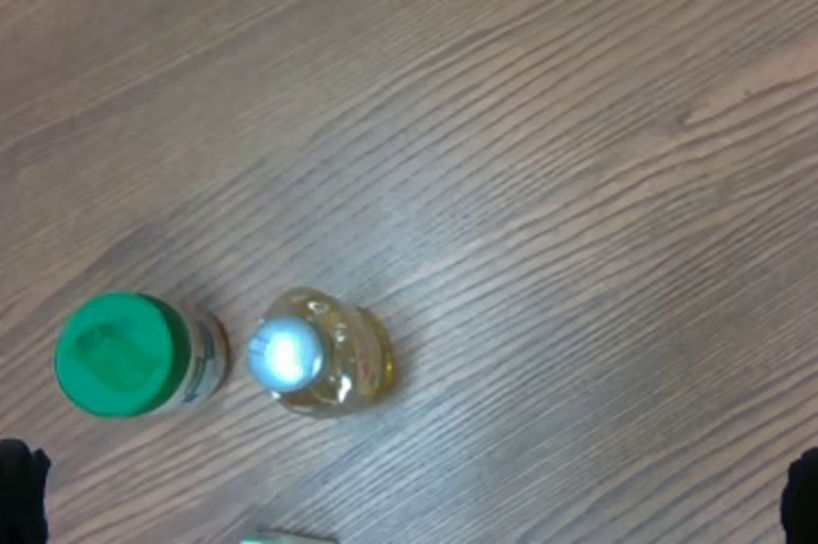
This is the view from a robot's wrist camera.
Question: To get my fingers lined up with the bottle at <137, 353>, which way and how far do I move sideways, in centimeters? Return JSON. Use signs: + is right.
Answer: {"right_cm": -15.7}

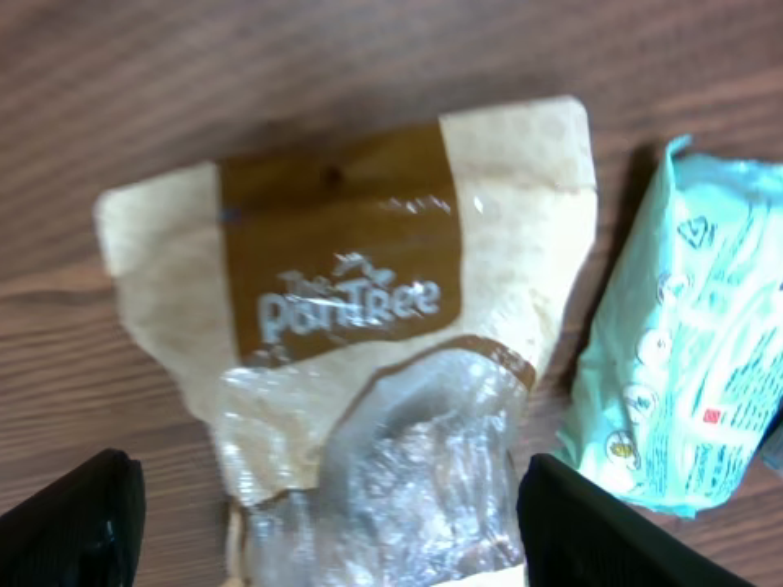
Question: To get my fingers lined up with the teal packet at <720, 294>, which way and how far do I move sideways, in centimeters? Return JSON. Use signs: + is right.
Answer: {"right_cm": 12.3}

